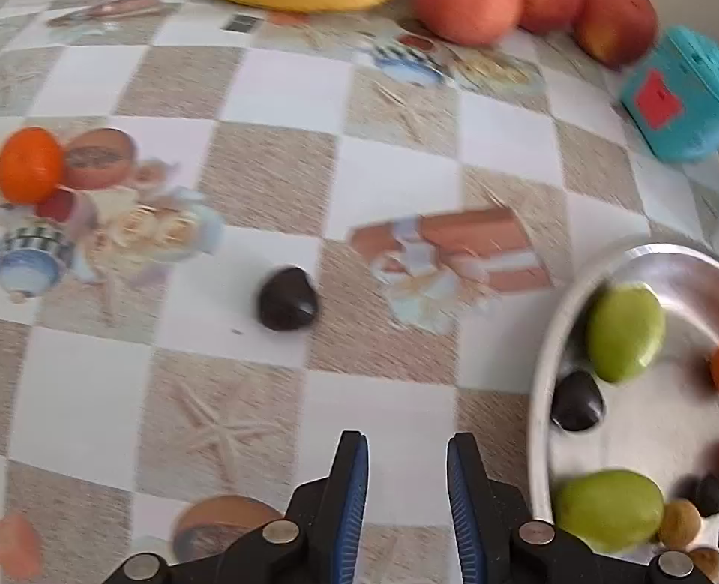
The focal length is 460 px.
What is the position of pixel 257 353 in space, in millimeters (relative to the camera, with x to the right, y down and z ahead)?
(-42, 25, 186)

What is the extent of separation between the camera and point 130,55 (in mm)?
235

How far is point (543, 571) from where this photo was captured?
0.063m

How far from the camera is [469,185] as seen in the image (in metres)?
0.233

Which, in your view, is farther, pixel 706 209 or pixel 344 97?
pixel 706 209

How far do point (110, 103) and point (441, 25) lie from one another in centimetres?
21.0

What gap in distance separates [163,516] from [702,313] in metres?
0.308

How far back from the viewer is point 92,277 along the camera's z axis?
0.186 m

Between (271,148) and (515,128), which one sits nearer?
(271,148)

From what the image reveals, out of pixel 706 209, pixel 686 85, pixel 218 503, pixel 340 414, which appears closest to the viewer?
pixel 218 503

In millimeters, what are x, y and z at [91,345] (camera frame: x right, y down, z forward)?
(-117, 21, 175)

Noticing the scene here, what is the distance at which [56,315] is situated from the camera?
0.580 feet

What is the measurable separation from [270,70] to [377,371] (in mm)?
180

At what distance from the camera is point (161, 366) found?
6.97 inches

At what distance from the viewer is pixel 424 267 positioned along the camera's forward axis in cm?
21.1

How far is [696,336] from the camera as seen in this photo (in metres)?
0.226

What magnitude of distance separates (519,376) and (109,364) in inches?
7.15
